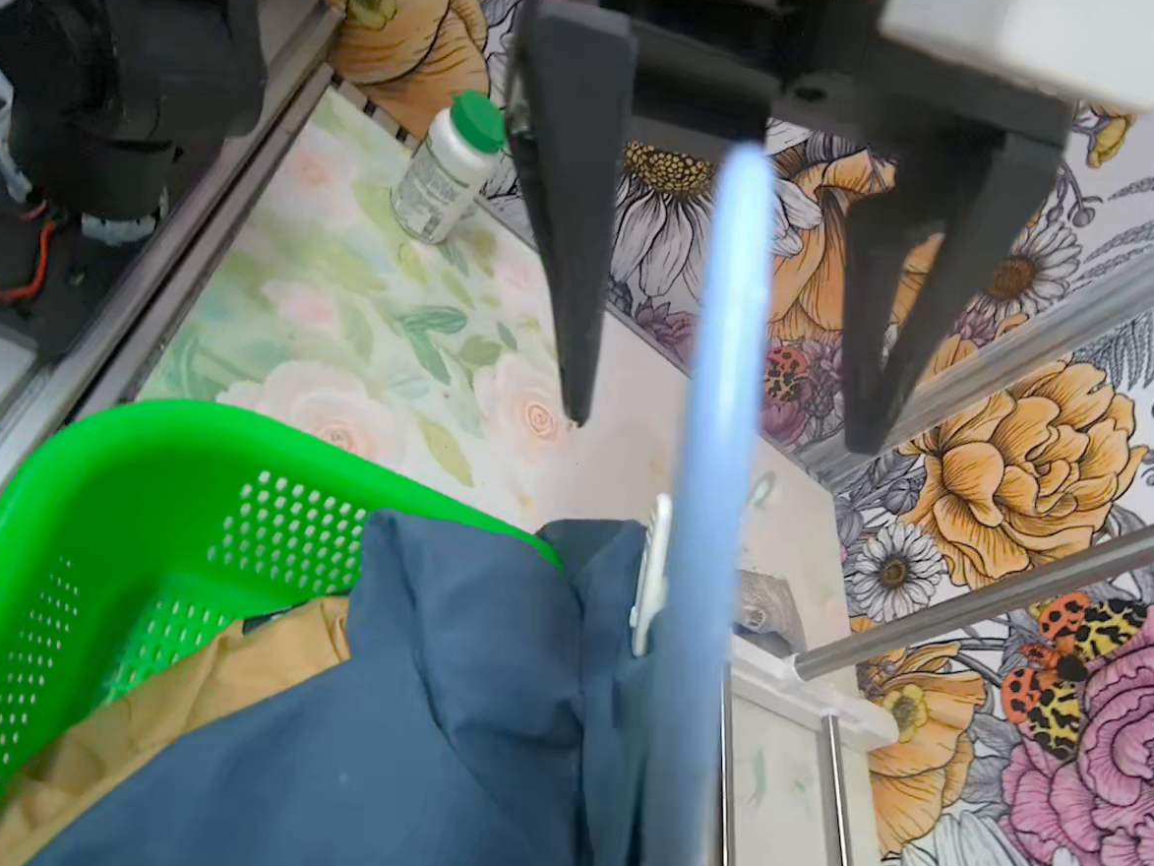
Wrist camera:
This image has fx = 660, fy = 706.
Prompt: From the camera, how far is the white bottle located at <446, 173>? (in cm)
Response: Approx. 48.2 centimetres.

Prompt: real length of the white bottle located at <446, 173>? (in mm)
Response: Approx. 111 millimetres.

